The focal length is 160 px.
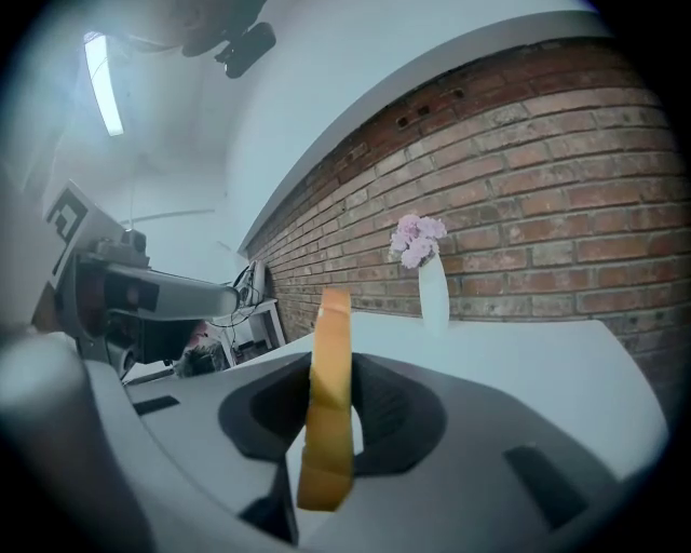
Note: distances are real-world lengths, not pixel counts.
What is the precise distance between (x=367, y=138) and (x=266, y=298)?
1.471 metres

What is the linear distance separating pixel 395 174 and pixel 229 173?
2.339m

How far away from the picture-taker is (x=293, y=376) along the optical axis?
0.264 feet

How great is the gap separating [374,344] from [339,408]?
35.7 cm

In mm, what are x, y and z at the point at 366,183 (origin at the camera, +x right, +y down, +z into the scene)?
(92, -332, 540)

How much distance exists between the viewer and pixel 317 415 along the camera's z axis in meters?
0.081

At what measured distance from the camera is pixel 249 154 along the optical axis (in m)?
1.014

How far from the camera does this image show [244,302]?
1.228 m

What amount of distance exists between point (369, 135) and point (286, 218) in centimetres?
73.4

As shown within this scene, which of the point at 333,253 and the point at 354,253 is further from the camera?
the point at 333,253

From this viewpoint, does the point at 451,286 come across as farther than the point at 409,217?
Yes

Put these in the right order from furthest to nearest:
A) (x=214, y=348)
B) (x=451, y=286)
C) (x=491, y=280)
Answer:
(x=214, y=348)
(x=451, y=286)
(x=491, y=280)

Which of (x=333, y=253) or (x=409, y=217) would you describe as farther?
(x=333, y=253)

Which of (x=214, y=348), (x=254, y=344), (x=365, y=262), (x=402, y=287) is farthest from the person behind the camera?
(x=254, y=344)

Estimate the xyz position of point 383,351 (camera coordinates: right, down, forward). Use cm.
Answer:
(10.4, 18.6, 36.9)

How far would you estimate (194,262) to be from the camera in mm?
1691

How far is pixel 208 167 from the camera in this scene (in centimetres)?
177.8

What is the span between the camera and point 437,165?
1.175 feet

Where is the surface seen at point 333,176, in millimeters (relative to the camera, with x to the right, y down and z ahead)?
(-34, -431, 651)

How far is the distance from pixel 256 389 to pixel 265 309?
149.7cm

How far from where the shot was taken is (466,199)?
32.9cm

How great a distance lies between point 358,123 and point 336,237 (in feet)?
1.478

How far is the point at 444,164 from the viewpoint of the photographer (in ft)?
1.131
